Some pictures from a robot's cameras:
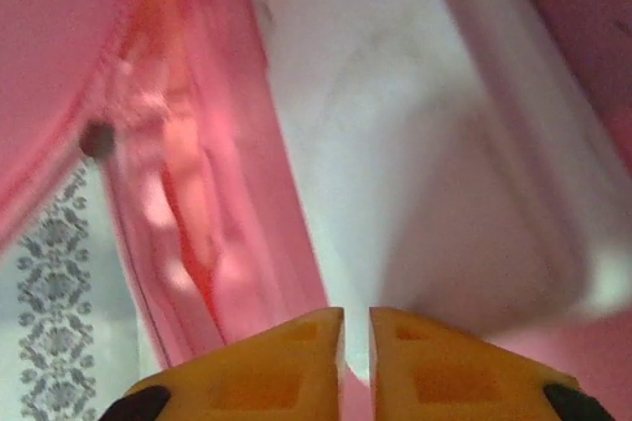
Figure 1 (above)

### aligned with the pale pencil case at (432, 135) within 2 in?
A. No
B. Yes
B.

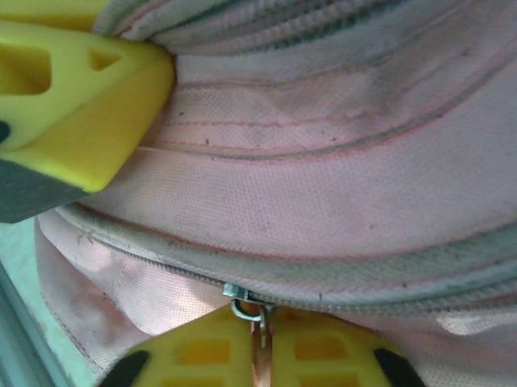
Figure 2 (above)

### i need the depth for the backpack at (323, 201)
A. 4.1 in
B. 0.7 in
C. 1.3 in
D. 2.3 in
D.

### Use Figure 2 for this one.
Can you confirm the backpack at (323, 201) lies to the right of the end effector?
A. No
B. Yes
B.

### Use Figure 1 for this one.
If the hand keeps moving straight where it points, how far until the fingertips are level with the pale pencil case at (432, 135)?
0.4 in

